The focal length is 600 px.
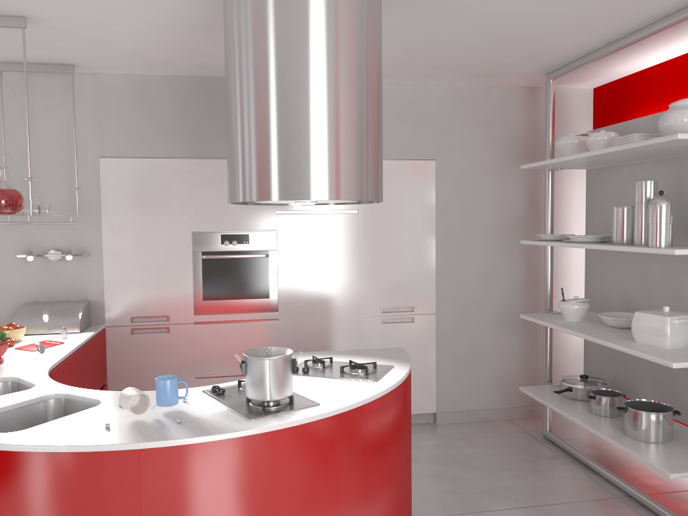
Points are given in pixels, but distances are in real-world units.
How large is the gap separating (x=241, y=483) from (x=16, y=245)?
113 inches

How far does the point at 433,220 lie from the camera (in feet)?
14.8

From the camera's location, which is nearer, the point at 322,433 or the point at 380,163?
the point at 322,433

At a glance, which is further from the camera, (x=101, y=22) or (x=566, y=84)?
(x=566, y=84)

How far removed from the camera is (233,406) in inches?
87.7

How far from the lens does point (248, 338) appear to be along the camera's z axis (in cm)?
432

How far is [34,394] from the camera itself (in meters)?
2.44

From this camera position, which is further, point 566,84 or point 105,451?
point 566,84

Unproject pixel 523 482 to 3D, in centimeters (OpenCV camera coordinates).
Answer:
(107, 135, 357)

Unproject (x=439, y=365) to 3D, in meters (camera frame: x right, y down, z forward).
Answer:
(0.73, 0.83, 4.59)

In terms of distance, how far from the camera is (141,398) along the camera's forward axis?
2.17 metres

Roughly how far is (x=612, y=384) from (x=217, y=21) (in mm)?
3375

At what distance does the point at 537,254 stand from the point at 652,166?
1250 millimetres

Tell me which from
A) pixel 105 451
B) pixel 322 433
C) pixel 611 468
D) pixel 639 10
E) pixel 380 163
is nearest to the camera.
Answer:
pixel 105 451

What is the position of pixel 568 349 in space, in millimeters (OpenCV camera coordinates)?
(1798, 736, 4780)

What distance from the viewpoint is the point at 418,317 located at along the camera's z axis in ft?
14.9

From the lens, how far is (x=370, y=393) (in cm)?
240

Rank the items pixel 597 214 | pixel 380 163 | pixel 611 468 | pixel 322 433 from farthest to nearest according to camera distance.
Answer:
pixel 597 214 > pixel 611 468 > pixel 380 163 > pixel 322 433

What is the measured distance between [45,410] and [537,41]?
316 centimetres

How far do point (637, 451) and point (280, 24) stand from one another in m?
2.60

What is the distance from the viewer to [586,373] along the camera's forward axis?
14.2 ft

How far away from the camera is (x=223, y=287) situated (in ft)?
14.0

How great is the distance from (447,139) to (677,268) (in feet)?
6.02
